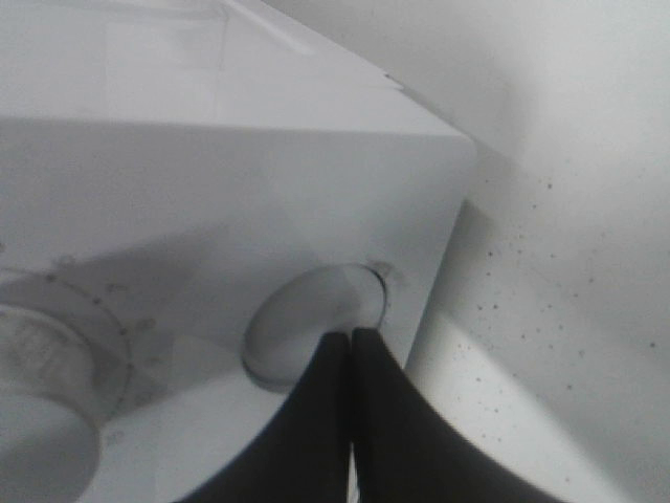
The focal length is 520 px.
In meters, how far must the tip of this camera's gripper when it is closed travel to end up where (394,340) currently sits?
0.016

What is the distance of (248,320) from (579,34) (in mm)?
85

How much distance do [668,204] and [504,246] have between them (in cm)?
3.7

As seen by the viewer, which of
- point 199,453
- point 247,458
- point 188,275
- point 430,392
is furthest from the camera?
point 430,392

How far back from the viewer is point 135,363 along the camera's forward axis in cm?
9.2

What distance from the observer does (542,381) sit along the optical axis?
111 mm

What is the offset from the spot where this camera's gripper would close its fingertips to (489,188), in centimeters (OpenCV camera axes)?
(3.6, -4.2, 0.4)

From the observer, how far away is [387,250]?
10.8 centimetres

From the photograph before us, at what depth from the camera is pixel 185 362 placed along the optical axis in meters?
0.097

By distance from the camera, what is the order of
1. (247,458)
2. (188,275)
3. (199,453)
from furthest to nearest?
(199,453), (188,275), (247,458)

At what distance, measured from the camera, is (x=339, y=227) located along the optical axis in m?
0.099

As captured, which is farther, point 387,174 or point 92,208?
point 387,174

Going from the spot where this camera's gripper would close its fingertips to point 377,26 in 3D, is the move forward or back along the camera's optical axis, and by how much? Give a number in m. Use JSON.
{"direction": "forward", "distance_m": 0.052}

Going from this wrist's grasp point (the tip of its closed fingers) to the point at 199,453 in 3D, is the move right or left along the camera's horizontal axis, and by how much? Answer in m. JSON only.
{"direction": "left", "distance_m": 0.029}

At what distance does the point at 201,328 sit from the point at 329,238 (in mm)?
29

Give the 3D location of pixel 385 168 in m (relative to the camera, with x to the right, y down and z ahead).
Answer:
(0.009, -0.012, 0.097)

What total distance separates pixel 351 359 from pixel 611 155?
6.2cm

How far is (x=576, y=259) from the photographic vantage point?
0.340 feet

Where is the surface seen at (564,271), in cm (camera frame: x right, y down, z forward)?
(4.6, 0.8, 10.6)

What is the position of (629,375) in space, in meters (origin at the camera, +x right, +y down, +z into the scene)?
(0.052, 0.025, 0.094)

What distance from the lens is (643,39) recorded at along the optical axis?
9.3cm

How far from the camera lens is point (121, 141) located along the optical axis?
73 mm

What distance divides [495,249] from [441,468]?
0.212 ft

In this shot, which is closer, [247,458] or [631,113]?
[247,458]

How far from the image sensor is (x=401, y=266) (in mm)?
113

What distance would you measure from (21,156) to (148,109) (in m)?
0.018

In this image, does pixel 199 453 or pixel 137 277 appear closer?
pixel 137 277
